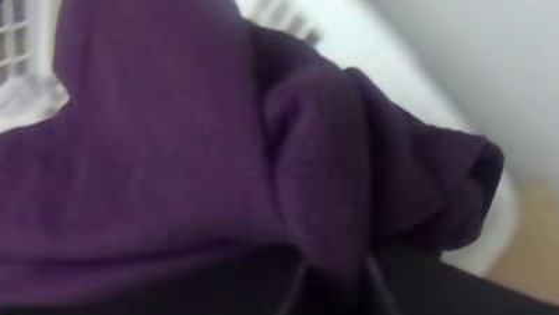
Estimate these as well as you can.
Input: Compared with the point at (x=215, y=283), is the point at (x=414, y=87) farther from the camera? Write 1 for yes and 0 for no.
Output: 1
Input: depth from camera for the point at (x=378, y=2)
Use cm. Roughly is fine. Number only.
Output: 77
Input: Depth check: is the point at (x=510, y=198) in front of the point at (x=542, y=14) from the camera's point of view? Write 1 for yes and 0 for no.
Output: 1
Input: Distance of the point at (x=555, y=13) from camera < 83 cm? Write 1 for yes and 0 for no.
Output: 1
